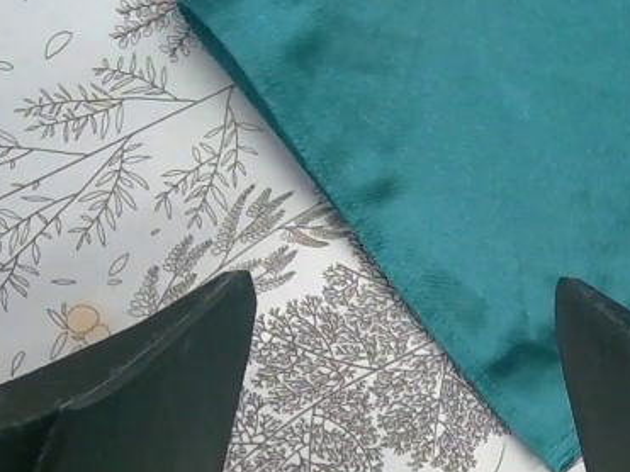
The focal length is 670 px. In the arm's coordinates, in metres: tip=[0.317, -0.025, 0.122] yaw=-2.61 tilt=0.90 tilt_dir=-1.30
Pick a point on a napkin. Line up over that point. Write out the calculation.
Napkin: pixel (557, 85)
Going straight down, the gripper lands at: (318, 254)
Offset right in the image ≈ 0.098 m
Offset up in the image ≈ 0.068 m
Image right, in the arm's axes = (cos(yaw), sin(yaw)) = (cos(-2.61), sin(-2.61)) = (-0.862, -0.507)
Image up, in the arm's axes = (-sin(yaw), cos(yaw)) = (0.507, -0.862)
Move = offset right * image right + offset up * image up = 0.098 * (-0.862, -0.507) + 0.068 * (0.507, -0.862) = (-0.050, -0.108) m
Goal = tip + move = (0.317, -0.025) + (-0.050, -0.108) = (0.267, -0.133) m
Length of the move = sqrt((-0.050)^2 + (-0.108)^2) = 0.119 m
Lined up to begin with (within 0.02 m)? 0.119 >= 0.02, so no
